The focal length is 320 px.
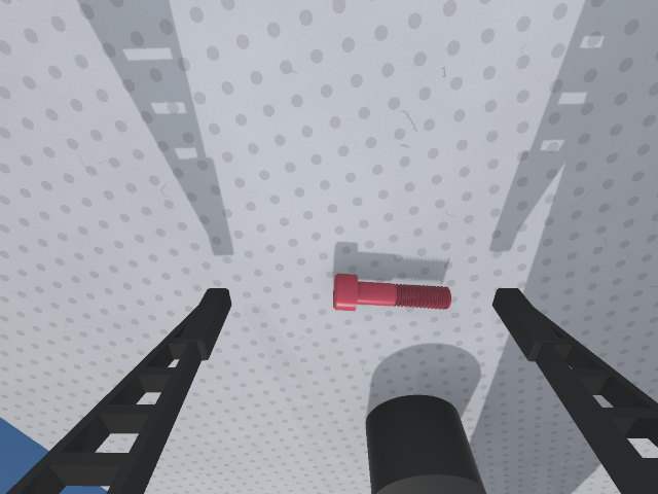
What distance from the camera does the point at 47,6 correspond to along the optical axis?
9.3cm

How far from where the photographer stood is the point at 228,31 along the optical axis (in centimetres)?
9.5

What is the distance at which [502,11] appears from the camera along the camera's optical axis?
92 millimetres

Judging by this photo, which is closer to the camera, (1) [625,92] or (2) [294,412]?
(1) [625,92]

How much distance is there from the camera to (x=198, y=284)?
14.5 cm

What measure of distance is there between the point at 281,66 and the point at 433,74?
0.156 feet

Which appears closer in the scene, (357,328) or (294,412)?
(357,328)

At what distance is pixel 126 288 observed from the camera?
147 millimetres

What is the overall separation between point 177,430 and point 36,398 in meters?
0.083

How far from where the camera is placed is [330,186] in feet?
0.395

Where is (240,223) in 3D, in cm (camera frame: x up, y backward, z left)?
(0.9, -12.9, 3.6)

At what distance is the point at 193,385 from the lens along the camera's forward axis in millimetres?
183

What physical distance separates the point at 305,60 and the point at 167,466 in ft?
0.908

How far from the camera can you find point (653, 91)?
0.103 m

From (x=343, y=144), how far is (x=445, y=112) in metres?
0.035

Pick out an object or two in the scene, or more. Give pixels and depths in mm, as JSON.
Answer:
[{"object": "bolt", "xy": [387, 294], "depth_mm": 132}, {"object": "cylinder", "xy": [419, 449], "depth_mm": 161}]

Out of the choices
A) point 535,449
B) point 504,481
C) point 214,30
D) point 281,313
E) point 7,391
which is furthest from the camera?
point 504,481

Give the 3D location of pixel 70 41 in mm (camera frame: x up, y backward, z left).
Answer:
(62, -97, 78)
